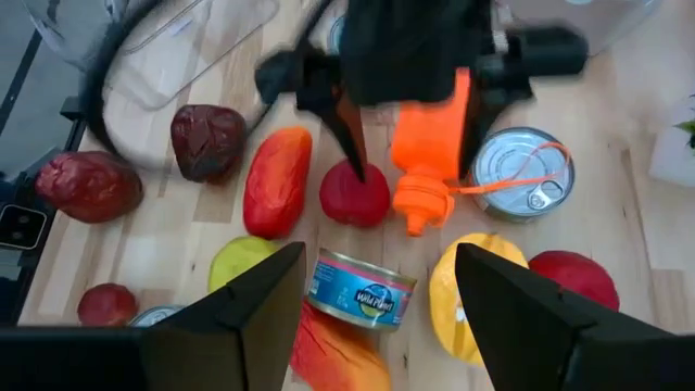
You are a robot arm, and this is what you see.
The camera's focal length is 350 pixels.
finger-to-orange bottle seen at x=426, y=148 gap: 212 mm
